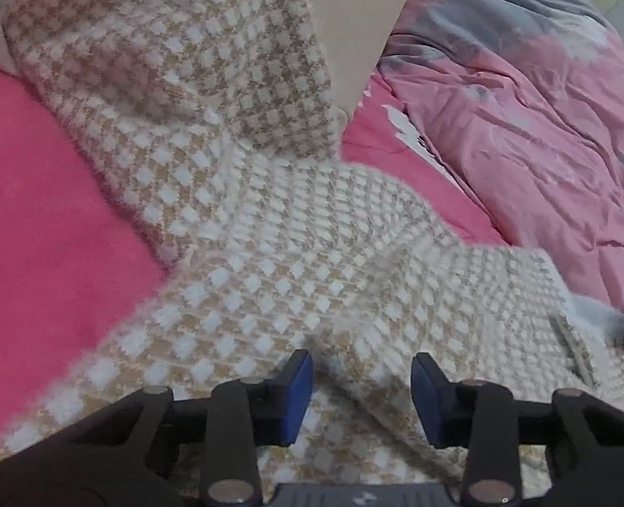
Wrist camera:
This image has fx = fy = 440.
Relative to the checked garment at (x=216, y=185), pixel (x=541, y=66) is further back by 16.1 inches.
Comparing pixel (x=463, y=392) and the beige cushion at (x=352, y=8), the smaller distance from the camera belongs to pixel (x=463, y=392).
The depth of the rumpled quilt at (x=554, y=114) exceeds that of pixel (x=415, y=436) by 17.4 inches.
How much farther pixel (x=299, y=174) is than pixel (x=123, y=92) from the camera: 3.0 inches.
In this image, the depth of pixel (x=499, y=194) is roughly 19.0 inches.
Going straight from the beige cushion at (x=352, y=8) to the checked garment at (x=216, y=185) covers 7.3 inches.
